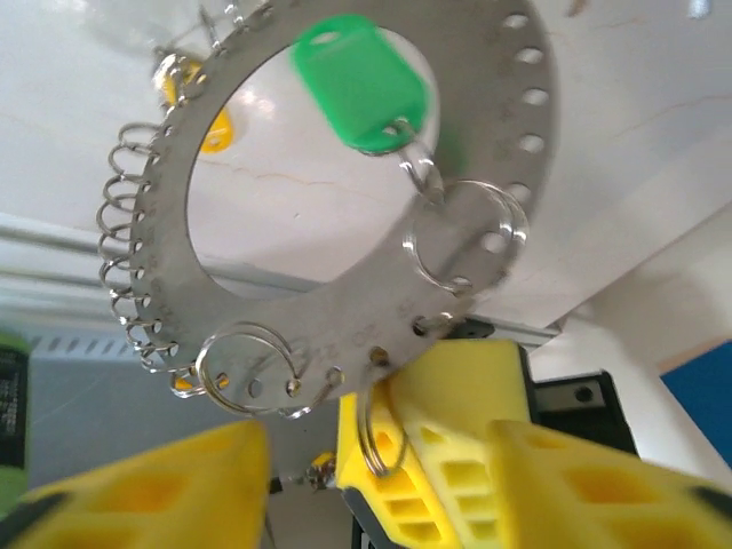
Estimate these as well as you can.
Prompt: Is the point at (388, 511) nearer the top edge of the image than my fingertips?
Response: No.

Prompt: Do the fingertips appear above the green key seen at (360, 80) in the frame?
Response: No.

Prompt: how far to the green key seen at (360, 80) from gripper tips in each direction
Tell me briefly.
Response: 0.3 centimetres left, 6.7 centimetres up and 3.9 centimetres forward from the fingertips.

